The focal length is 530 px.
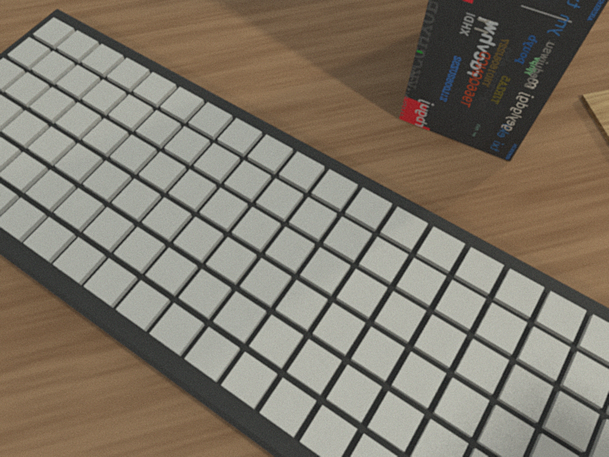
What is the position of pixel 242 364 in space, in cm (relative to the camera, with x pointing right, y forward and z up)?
(-2.5, 21.4, -5.5)

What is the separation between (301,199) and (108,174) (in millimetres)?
95

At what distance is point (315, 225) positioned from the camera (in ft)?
0.798

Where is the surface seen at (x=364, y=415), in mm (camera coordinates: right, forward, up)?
(23, 205, -73)

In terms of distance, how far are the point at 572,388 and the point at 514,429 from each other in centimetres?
3.0

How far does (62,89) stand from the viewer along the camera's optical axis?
28.4cm

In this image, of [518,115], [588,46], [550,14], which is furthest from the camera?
[588,46]

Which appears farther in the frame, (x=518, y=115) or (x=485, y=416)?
(x=518, y=115)

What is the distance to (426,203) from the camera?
10.69 inches

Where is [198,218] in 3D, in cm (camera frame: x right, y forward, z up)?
(-5.0, 24.5, 0.4)

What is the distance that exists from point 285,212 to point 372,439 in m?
0.105

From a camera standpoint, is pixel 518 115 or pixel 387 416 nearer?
pixel 387 416

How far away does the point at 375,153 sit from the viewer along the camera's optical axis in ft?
0.938

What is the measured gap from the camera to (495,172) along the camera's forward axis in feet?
0.919

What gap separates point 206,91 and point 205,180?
5.9cm

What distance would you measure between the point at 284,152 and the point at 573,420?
171mm

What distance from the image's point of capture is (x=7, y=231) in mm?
242

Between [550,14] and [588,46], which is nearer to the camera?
[550,14]

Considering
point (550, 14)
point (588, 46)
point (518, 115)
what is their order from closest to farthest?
point (550, 14) < point (518, 115) < point (588, 46)

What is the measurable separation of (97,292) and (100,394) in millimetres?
44

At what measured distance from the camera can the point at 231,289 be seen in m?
0.232

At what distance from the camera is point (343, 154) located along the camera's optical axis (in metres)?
0.286

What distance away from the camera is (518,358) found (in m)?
0.215
